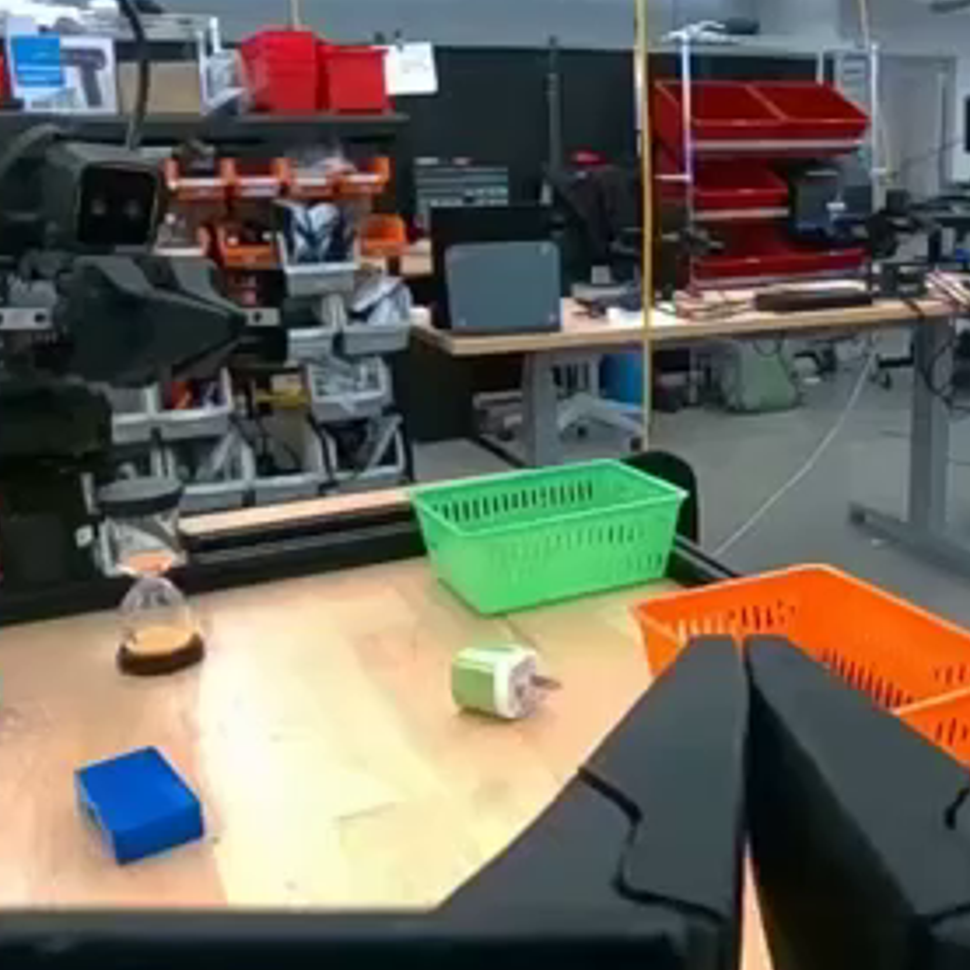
To push the blue block at (141, 807) off the farther of the photo's left and right edges, which side of it do I poke, right or left?
=> Left
Centered and lined up on top of the green tray at (544, 534), would the blue block at (141, 807) extend past both ends of it?
=> No
